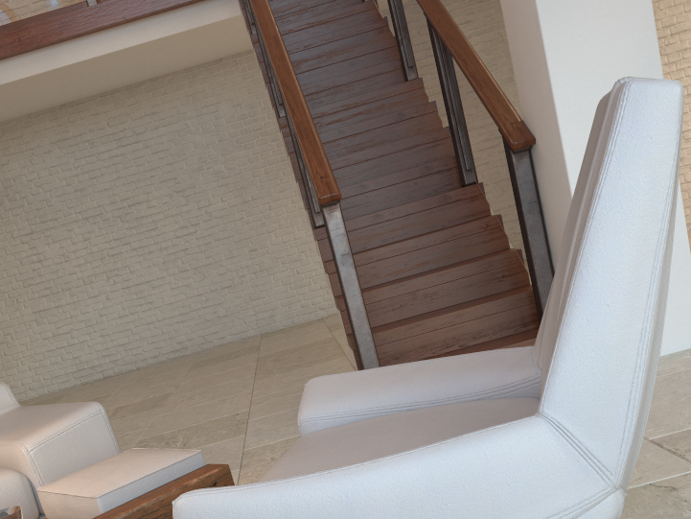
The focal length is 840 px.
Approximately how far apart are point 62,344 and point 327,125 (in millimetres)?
4819

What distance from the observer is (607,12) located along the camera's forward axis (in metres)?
3.66

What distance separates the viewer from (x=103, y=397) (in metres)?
7.49

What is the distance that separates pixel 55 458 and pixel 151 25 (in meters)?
5.75

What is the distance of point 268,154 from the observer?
30.8ft

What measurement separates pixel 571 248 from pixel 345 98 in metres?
4.82

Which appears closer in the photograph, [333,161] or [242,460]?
[242,460]

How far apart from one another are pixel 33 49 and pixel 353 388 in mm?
6596

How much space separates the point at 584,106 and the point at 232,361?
15.4 ft

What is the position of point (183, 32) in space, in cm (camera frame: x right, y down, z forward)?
(-144, -195, 793)

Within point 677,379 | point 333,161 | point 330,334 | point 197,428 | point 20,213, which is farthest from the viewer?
point 20,213

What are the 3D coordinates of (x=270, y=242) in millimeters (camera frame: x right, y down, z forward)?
(-821, -179, 9392)

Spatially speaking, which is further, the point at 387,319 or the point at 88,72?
the point at 88,72

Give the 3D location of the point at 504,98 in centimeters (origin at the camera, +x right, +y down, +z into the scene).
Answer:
(74, -73, 425)

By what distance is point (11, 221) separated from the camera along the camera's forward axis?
361 inches

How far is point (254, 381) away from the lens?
609 centimetres

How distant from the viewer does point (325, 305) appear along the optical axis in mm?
9453

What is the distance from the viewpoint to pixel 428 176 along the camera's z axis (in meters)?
5.23

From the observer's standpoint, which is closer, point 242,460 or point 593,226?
point 593,226

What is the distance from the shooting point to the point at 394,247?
15.5ft

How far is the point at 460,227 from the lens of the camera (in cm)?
475

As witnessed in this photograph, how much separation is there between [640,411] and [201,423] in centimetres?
385

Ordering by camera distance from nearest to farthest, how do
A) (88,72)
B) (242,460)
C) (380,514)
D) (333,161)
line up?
1. (380,514)
2. (242,460)
3. (333,161)
4. (88,72)
